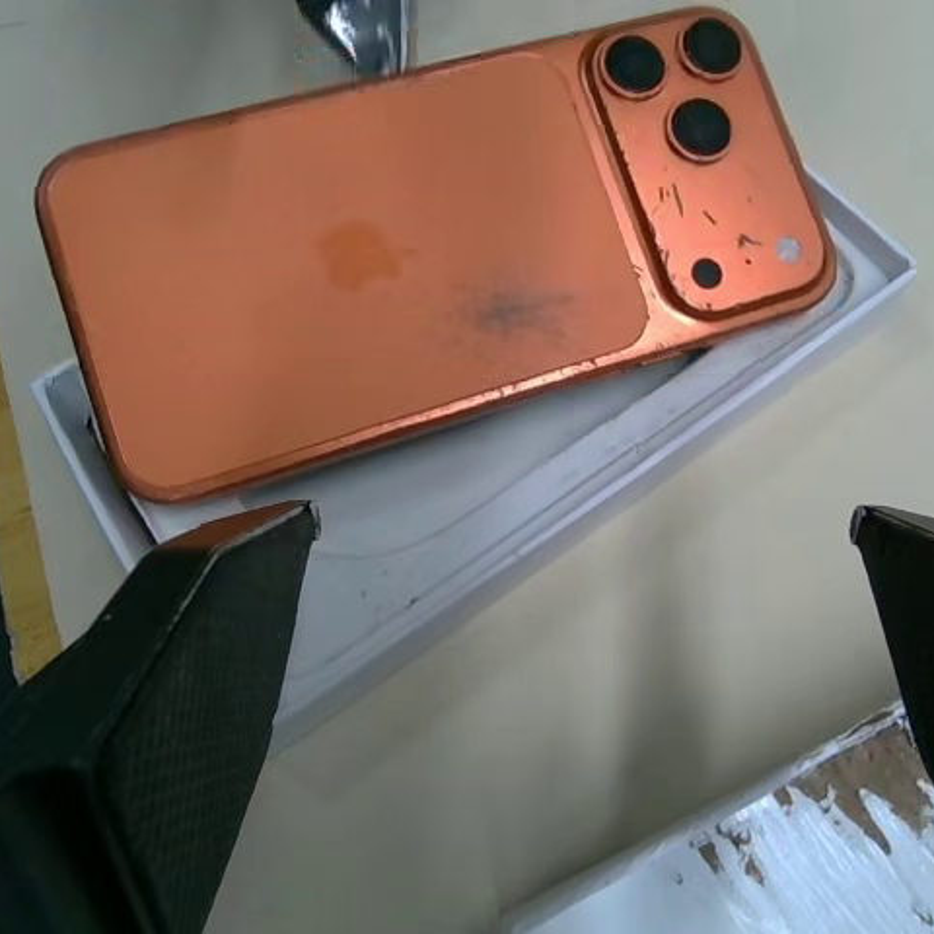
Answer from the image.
[request] Would the phone be right of centre in a horizontally flipped copy of this image?
A. no
B. yes
[reply] B
[request] Which way should the wrist camera pan, left or right, to push the phone out of the image soonest?
A. right
B. left
[reply] A
